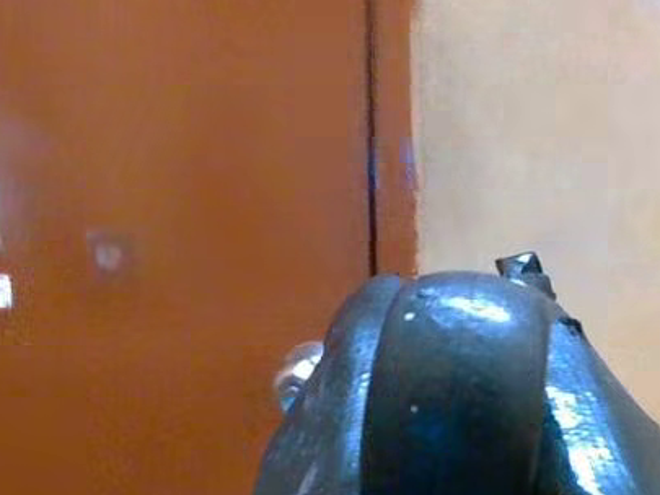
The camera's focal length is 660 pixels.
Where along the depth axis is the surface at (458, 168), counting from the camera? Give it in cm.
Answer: Around 57.8 centimetres
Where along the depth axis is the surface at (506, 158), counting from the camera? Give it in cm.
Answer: Around 56.6 centimetres
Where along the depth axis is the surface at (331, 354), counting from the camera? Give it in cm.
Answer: Around 7.3 centimetres
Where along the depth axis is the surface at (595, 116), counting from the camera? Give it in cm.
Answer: Around 54.6 centimetres
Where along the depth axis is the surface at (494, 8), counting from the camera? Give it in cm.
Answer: Around 56.4 centimetres
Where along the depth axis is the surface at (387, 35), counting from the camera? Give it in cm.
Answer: Around 57.3 centimetres
